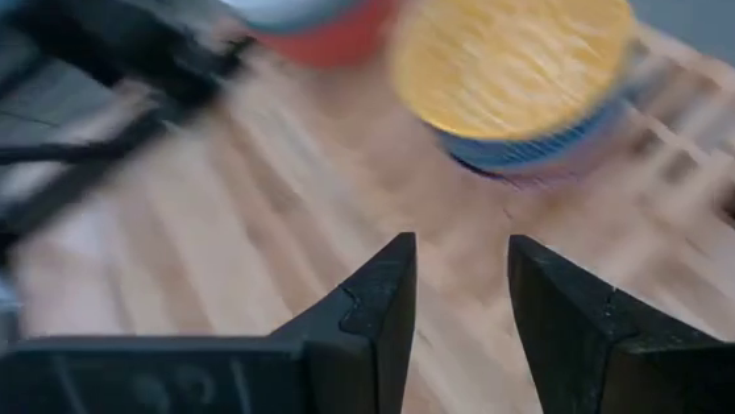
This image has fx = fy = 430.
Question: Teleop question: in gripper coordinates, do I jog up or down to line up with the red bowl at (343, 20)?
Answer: Up.

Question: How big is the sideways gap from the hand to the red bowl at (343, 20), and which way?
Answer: Left by 7.4 cm.

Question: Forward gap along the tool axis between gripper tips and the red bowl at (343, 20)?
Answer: 24.9 cm.

